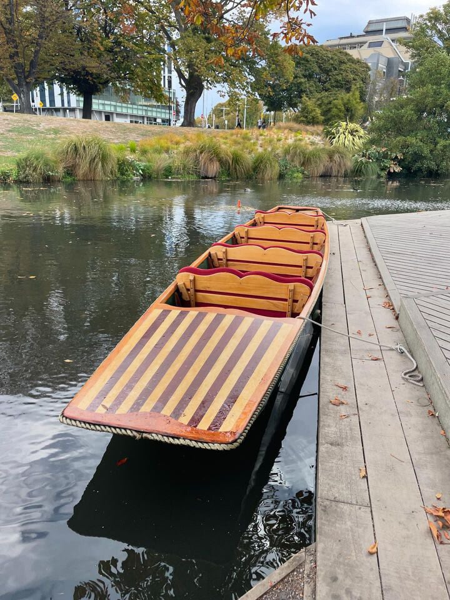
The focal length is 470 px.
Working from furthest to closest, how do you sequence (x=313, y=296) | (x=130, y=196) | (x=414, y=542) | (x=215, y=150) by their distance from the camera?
(x=215, y=150) > (x=130, y=196) > (x=313, y=296) > (x=414, y=542)

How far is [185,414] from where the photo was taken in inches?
101

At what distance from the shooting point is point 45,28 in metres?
26.1

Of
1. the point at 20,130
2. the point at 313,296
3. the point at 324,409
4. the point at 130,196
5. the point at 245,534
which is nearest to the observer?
the point at 245,534

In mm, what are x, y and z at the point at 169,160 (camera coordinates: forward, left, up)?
(18562, 2193, 5539)

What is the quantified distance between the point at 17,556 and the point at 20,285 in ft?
14.6

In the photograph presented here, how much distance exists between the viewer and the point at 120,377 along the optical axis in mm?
2906

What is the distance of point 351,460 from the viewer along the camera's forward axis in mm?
2512

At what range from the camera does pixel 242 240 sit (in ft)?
21.5

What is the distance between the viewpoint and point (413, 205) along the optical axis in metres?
14.5

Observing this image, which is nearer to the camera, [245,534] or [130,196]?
[245,534]

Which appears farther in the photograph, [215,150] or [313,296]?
[215,150]

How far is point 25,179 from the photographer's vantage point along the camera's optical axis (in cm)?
1600

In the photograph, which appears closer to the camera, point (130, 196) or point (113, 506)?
point (113, 506)

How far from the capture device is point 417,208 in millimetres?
13984

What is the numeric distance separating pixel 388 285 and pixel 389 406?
8.77 ft

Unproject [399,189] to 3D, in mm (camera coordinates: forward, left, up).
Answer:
(19328, -7186, 4580)

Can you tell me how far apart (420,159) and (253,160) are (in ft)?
33.0

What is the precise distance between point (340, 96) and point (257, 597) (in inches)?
1685

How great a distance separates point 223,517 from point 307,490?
521mm

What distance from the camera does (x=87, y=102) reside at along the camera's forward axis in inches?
1307

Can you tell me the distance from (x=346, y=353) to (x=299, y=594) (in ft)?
7.42

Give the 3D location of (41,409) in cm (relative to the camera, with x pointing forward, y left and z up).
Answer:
(341, 134, -80)
